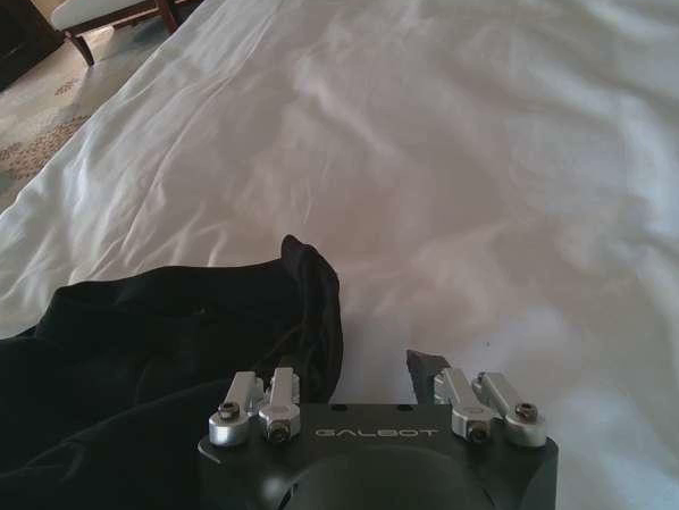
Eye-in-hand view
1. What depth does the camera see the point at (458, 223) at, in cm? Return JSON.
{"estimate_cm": 29.0}
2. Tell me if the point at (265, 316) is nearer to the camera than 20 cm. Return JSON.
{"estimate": false}
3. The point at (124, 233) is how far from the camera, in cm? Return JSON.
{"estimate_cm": 40.1}
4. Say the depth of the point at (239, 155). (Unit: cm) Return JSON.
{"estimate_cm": 41.4}
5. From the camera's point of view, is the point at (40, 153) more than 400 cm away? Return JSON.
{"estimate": false}
